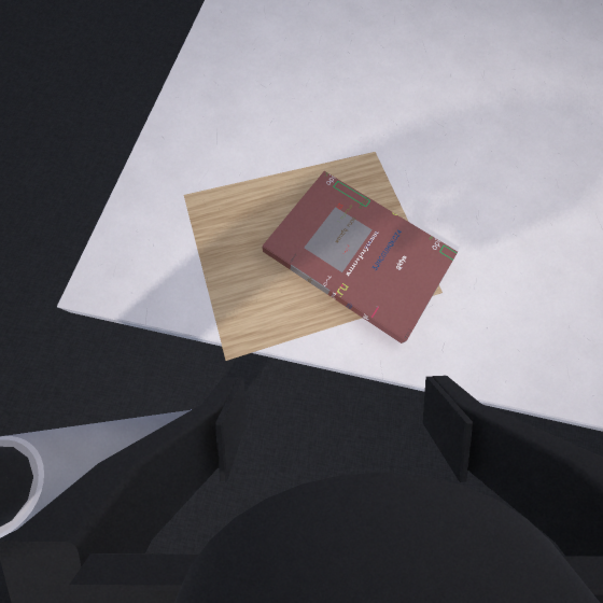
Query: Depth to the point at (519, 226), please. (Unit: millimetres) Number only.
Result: 439
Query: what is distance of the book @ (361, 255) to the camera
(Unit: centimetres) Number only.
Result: 39.1
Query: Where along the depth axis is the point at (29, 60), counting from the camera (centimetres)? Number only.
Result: 167.6
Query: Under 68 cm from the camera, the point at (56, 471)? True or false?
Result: true
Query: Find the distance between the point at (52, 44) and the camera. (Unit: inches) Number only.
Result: 67.8
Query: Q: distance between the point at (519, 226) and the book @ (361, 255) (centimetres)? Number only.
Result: 24.6
